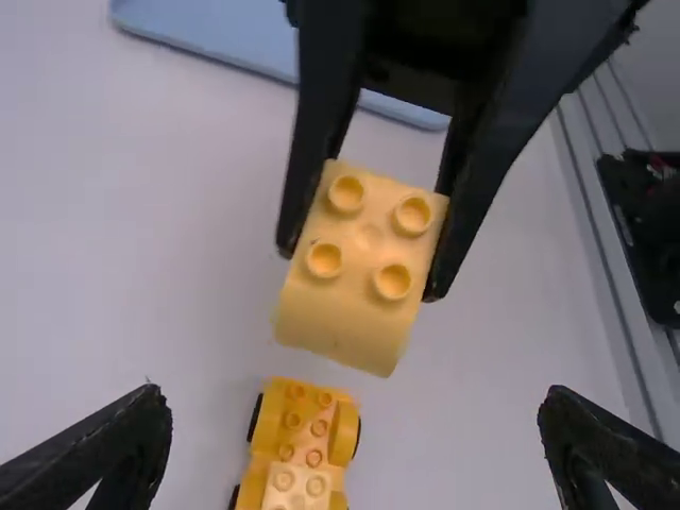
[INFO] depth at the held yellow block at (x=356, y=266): 4 inches
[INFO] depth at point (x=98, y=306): 10 inches
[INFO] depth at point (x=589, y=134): 19 inches
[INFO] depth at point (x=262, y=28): 19 inches
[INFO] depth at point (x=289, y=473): 8 inches
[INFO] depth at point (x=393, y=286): 4 inches
